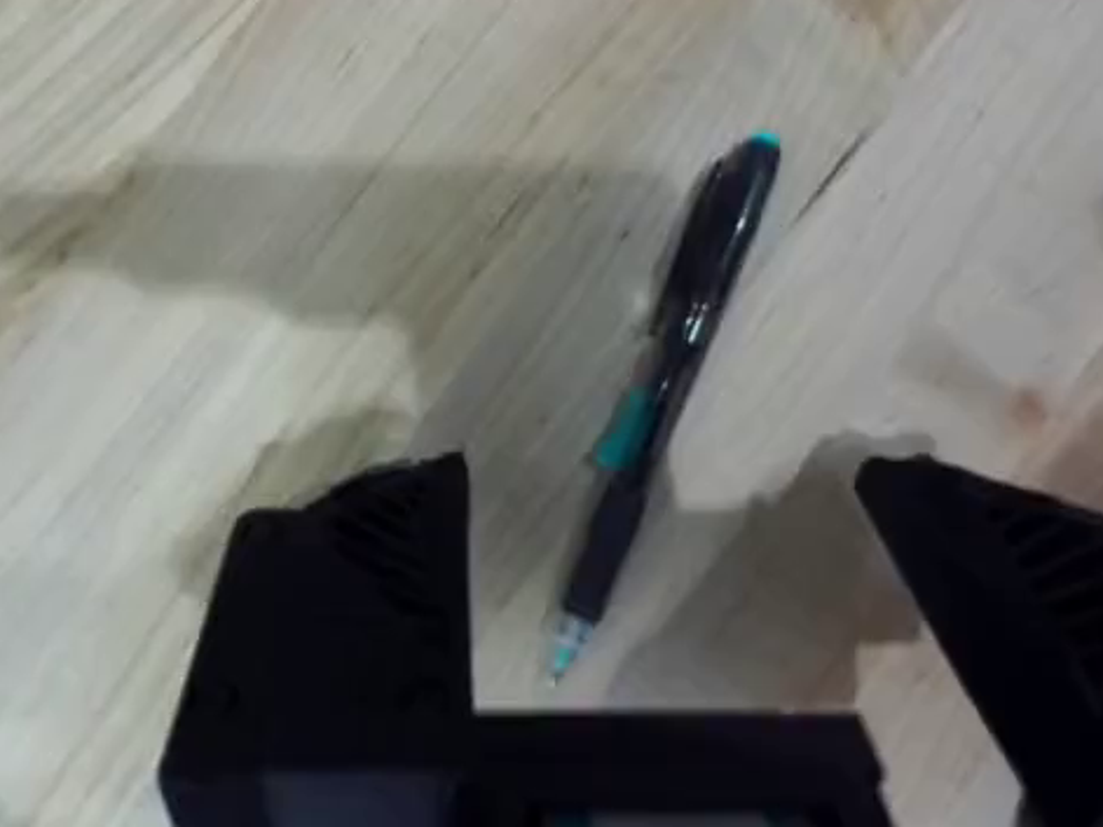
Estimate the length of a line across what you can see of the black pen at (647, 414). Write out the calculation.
Real size ≈ 14.3 cm
Opposite edges: (550, 668), (754, 136)
Size in pixels = sqrt((754 - 550)^2 + (668 - 136)^2) = 570 px
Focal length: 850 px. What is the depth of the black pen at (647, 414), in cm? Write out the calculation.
Distance from the camera = focal length * real size / size in pixels = 850 * 14.3 / 570 = 21.3 cm
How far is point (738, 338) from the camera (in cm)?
22.2
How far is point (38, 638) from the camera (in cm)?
20.6
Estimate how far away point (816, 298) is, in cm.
22.4
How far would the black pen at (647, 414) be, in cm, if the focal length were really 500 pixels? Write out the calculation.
Distance from the camera = focal length * real size / size in pixels = 500 * 14.3 / 570 = 12.5 cm
